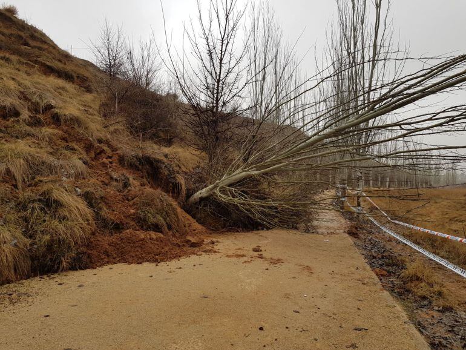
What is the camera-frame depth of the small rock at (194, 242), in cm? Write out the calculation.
Edge pixels: (185, 241), (204, 242)
Actual span across the line of sight ≈ 29.1 cm
Span in pixels = √((204 − 185)² + (242 − 241)²) = 19 px
Focal length ≈ 260 px
Depth = focal length × actual span ÷ span in pixels = 260 × 29.1 ÷ 19 = 398.2 cm
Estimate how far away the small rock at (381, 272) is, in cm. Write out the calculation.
Edge pixels: (373, 271), (387, 272)
Actual span across the line of sight ≈ 20.3 cm
Span in pixels = √((387 − 373)² + (272 − 271)²) = 14 px
Depth = focal length × actual span ÷ span in pixels = 260 × 20.3 ÷ 14 = 377.0 cm
